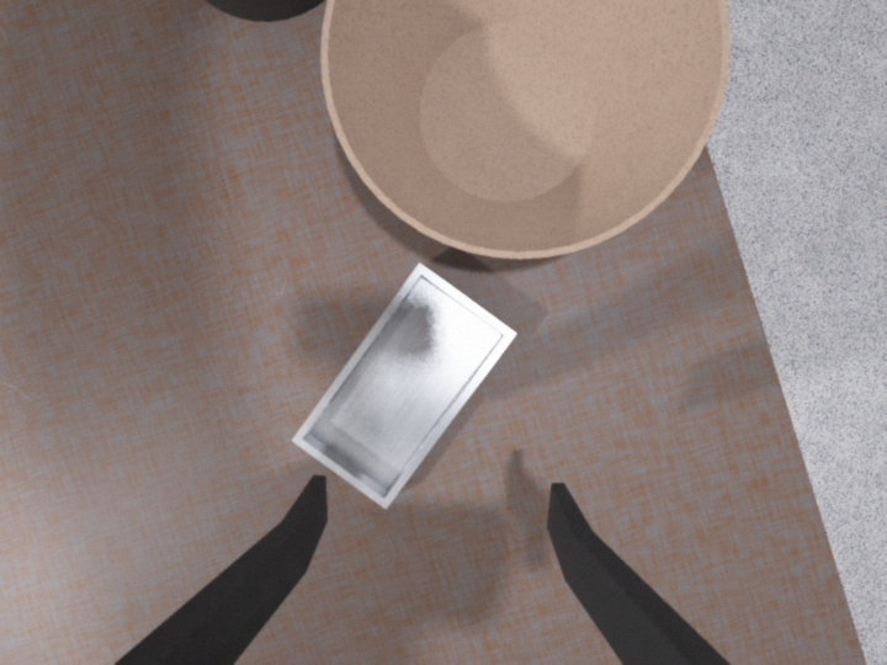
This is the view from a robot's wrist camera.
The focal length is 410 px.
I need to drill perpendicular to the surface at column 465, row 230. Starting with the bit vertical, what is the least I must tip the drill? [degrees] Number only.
57
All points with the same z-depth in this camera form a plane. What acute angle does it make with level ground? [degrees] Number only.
3
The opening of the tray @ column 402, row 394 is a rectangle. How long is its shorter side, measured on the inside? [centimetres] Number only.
4.5
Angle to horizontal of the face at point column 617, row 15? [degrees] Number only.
54
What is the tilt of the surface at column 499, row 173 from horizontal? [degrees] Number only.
0
